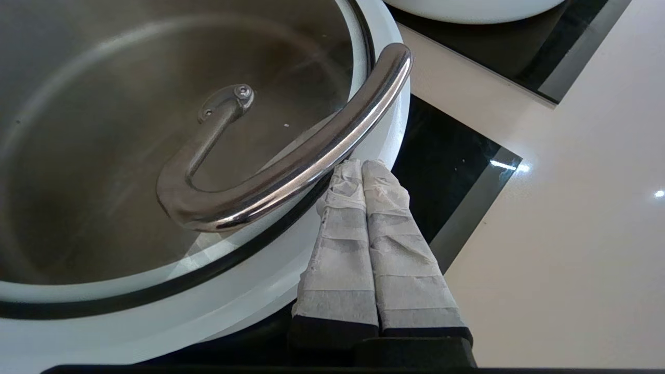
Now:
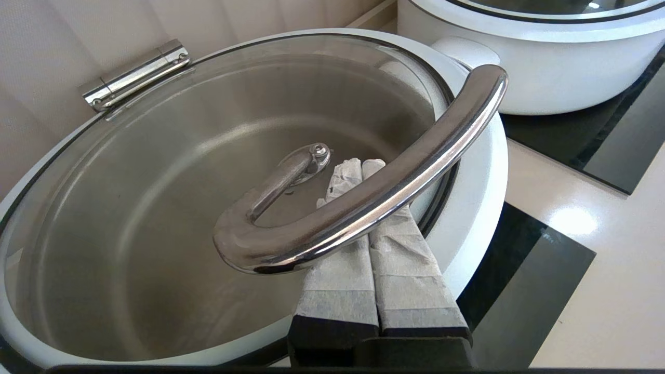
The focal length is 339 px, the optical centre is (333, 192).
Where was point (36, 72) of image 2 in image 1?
out of view
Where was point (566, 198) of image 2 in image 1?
[501, 108]
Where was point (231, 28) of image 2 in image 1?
out of view
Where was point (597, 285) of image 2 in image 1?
[521, 189]
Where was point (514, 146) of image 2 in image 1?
[455, 56]
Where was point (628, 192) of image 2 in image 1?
[557, 101]
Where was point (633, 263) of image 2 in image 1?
[555, 168]
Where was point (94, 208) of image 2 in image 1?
out of view
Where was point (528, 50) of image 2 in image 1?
out of view
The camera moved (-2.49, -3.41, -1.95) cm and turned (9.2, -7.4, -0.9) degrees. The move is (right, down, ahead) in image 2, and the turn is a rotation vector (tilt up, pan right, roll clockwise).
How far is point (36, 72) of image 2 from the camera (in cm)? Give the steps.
Same point in image 1: out of view, so can't triangulate
Depth ≈ 31.7 cm
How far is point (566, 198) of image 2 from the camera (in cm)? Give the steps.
Same point in image 1: (501, 108)
Lens distortion: small
Without the rotation = (501, 108) rotated by (-9.2, 7.4, 0.9) degrees = (555, 163)
Disparity in y = 163 − 198 = -35 px
Pixels from centre = 163 − 192 = -29 px
Depth = (focal length × move down − pixels from centre × move ahead) / disparity = (339 × (-3.41) − (-29) × (-1.95)) / (-35) = (-1155.99 − 56.55) / (-35) = -1212.54 / (-35) = 34.6 cm
